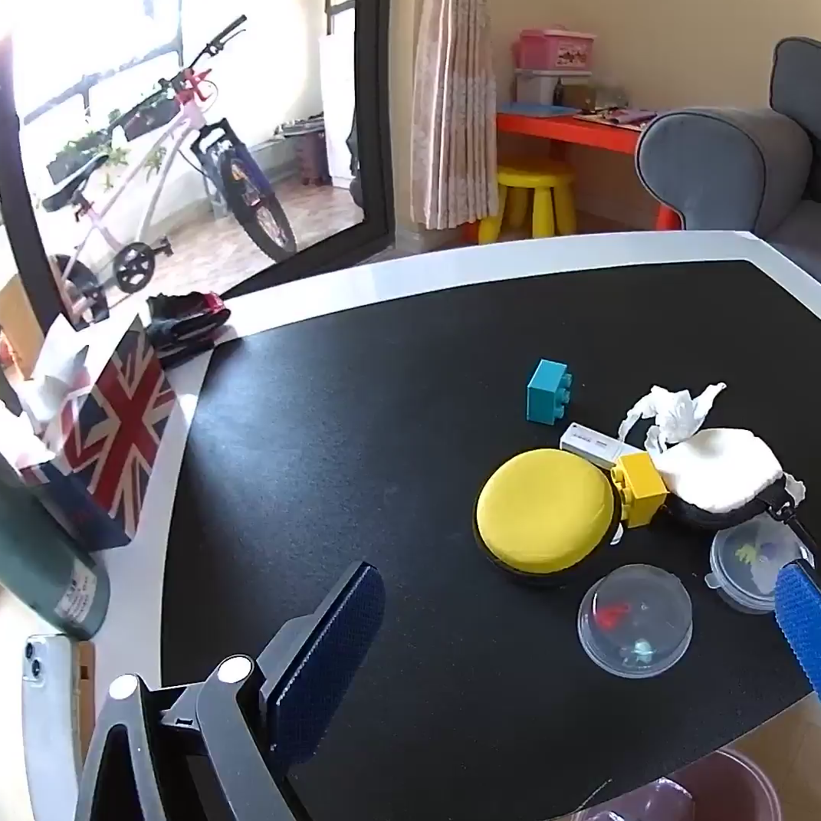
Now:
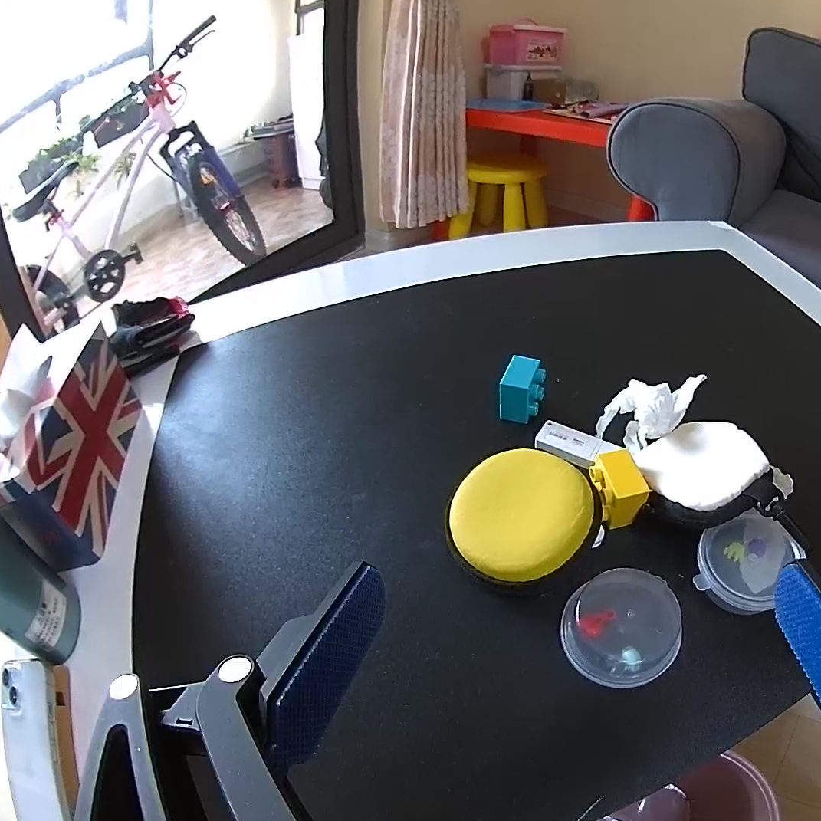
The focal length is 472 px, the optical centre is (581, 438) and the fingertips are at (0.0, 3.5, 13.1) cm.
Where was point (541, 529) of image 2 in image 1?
[563, 525]
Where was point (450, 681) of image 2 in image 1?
[471, 664]
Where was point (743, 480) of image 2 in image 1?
[756, 485]
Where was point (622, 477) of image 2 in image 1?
[641, 479]
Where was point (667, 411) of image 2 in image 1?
[687, 417]
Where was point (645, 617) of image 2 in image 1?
[659, 611]
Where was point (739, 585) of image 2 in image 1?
[749, 585]
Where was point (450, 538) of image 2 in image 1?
[477, 530]
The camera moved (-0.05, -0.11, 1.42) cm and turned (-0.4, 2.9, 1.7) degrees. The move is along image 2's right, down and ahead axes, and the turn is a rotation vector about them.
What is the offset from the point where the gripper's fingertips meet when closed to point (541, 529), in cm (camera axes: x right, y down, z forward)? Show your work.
Same point in image 1: (563, 525)
Lens distortion: small
Corrected for the turn = (563, 525) rotated by (0.4, -2.9, -1.7) degrees = (542, 523)
Parallax in y = 523 - 529 = -6 px, too small to triangulate
Depth by eye ≈ 21.6 cm
Right of the camera = (x - centre x) * depth / focal length = (541 - 581) * 21.6 / 472 = -1.8 cm
Down from the camera = (y - centre y) * depth / focal length = (529 - 438) * 21.6 / 472 = 4.2 cm
From the fingertips = (right, down, depth) - fingertips = (-1.8, 4.2, 21.6) - (0.0, 3.5, 13.1) = (-1.8, 0.7, 8.5) cm
Between the fingers? no
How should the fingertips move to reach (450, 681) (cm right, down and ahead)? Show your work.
Same point in image 1: (471, 664)
Lens distortion: too large to triangulate
Depth by eye ≈ 19.4 cm
Right of the camera ≈ -6.2 cm
Down from the camera ≈ 11.4 cm
From the fingertips = (right, down, depth) - fingertips = (-6.2, 11.4, 19.4) - (0.0, 3.5, 13.1) = (-6.2, 7.9, 6.3) cm
Between the fingers? no
